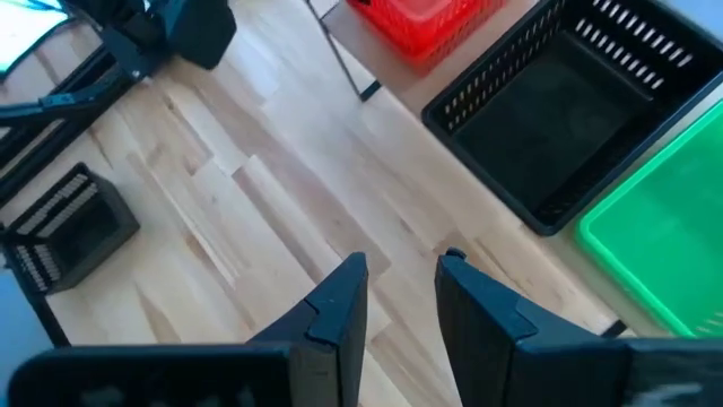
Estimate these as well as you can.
### How far do the arm's fingertips sit from the black basket seen at (603, 67) in centimeters?
27.3

### How far do the arm's fingertips sit from the green basket seen at (651, 230) in centimeters?
24.2

